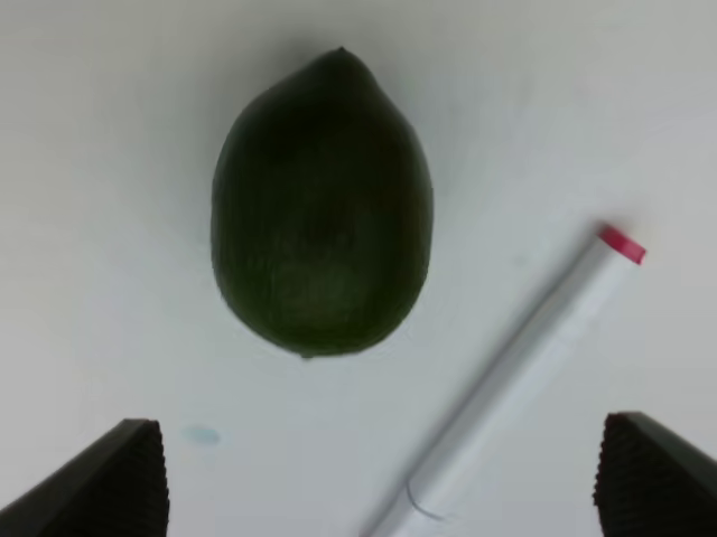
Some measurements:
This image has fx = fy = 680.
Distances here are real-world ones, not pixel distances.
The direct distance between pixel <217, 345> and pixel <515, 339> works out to 10.6 centimeters.
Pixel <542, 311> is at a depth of 24.4 centimeters.
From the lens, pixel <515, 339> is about 24.8 centimeters away.
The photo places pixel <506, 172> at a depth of 22.3 centimeters.
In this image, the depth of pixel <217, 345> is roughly 23.2 centimeters.
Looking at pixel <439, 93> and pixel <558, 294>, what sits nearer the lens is pixel <439, 93>.
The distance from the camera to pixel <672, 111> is 22.1 centimeters.
